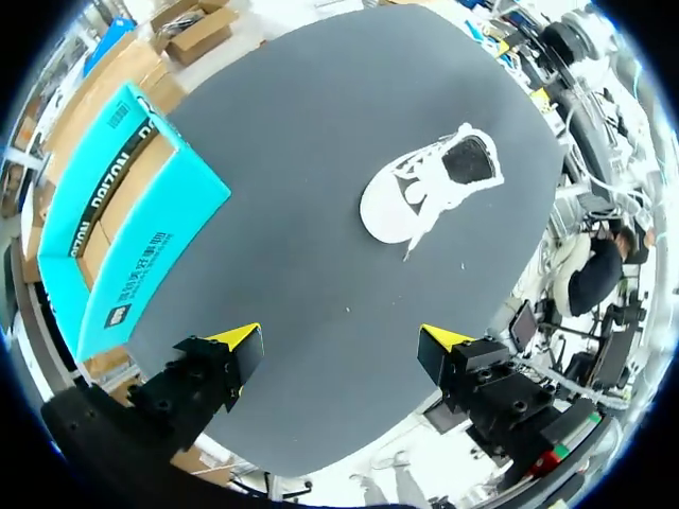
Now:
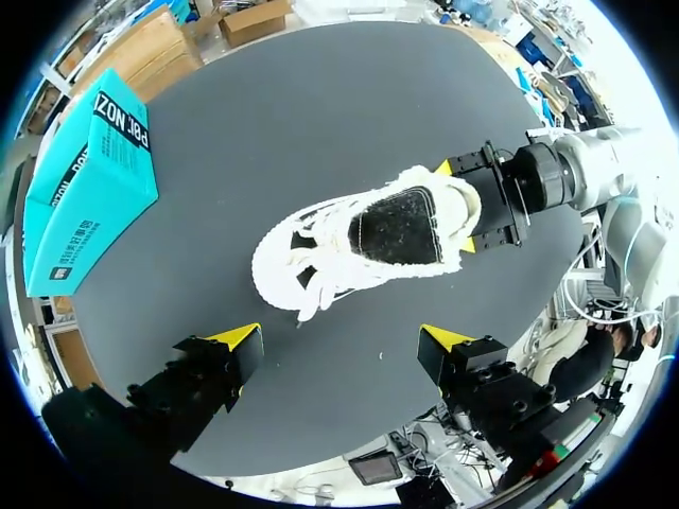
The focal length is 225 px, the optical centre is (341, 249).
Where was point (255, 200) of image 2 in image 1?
[340, 170]
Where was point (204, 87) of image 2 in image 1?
[234, 88]
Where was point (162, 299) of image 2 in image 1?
[268, 285]
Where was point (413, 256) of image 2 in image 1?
[481, 174]
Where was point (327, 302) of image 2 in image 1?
[431, 224]
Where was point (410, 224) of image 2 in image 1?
[474, 156]
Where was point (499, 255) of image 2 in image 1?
[509, 176]
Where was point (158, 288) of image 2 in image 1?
[260, 277]
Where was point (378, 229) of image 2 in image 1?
[457, 163]
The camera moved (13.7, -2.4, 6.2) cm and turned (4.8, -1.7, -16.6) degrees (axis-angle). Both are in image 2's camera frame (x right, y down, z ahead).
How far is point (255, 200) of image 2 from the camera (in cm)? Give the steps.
In image 1: (340, 170)
Lens distortion: too large to triangulate
Depth by eye ≈ 24.6 cm
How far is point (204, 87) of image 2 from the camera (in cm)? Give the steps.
In image 1: (234, 88)
Lens distortion: too large to triangulate
Depth by eye ≈ 24.8 cm
